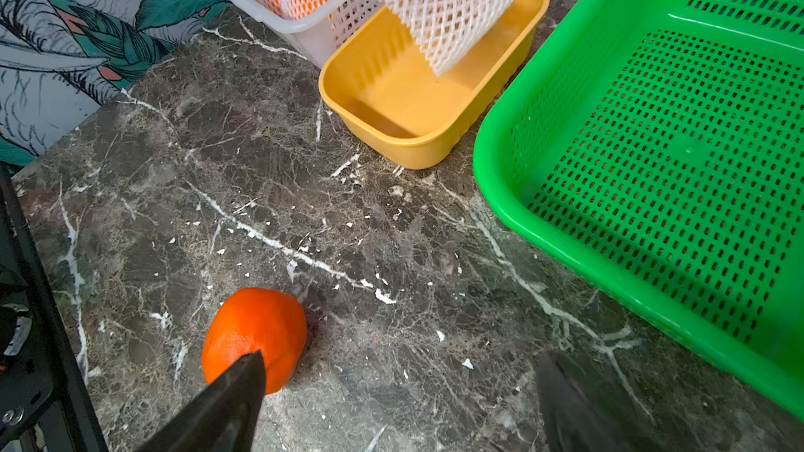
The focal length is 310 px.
Robot self-check: advance 40 cm in gripper direction; still short of the yellow tub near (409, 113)? Yes or no?
Answer:
no
Give the fingertip-relative position of the white basket near (318, 33), gripper frame. Use centimetres.
Answer:
8.9 to the left, 8.3 up, 30.5 forward
In this image, how far are the gripper's fingertips from the orange near (260, 318) (centimetres)? Just the number.
Answer:
17.0
State whether the green basket near (659, 156) appears left or right of the gripper.
Answer:
right
With depth held fixed, what translation aligns the gripper with the yellow tub (centimetres)?
Answer:
1.1 to the right, 0.4 up
